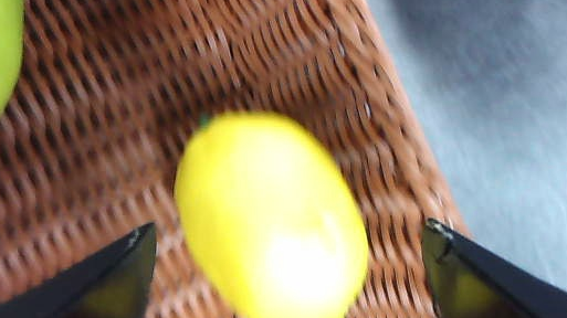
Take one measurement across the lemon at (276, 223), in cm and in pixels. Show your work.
Real span ≈ 5.6 cm
Edge pixels: (196, 264), (349, 188)
Apparent span = √((349 - 196)² + (264 - 188)²) = 171 px
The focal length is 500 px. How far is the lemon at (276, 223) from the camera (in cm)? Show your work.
Distance from the camera = focal length · real span / apparent span = 500 · 5.6 / 171 = 16.4 cm
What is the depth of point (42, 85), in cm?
18.2
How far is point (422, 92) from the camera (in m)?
0.248
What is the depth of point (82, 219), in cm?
18.3
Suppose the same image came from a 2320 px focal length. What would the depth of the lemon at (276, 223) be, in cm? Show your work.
Distance from the camera = focal length · real span / apparent span = 2320 · 5.6 / 171 = 76.0 cm
